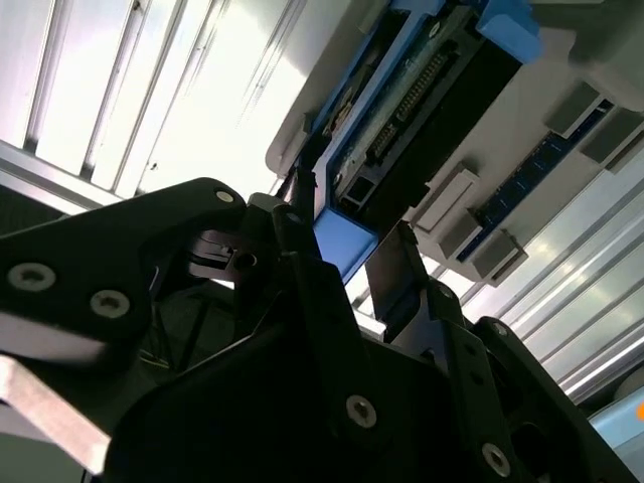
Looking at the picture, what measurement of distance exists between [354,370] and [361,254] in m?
0.066

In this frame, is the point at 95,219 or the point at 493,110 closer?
the point at 95,219

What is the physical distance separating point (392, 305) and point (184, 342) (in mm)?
1311

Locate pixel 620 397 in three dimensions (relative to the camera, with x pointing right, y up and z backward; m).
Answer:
(0.287, -0.151, -0.377)

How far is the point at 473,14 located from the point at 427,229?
7.92 inches

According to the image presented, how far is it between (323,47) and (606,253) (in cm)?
28.2

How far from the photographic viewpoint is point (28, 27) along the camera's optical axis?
24.4 centimetres

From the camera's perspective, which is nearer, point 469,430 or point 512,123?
point 469,430

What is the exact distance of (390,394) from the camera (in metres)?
0.078

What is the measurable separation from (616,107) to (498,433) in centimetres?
27.4

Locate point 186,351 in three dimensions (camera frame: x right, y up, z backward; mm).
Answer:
(-423, -355, -1262)

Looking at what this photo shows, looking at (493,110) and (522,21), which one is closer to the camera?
(522,21)

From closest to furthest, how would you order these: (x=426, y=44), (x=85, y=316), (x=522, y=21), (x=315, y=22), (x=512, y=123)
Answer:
(x=85, y=316)
(x=522, y=21)
(x=426, y=44)
(x=315, y=22)
(x=512, y=123)

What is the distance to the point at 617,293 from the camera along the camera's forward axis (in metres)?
0.351

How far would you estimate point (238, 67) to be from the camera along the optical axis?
0.257 meters

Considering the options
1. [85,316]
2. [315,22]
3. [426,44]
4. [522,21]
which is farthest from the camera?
[315,22]

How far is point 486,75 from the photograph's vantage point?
11.1cm

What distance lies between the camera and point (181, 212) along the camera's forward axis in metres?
0.091

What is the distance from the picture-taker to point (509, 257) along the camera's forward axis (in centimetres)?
29.4

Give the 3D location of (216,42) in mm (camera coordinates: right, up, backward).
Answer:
(-65, 124, -249)

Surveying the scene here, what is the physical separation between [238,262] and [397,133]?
0.062 metres

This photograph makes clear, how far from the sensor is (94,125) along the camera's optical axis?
27.6cm

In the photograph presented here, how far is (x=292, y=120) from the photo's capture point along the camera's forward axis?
270 mm
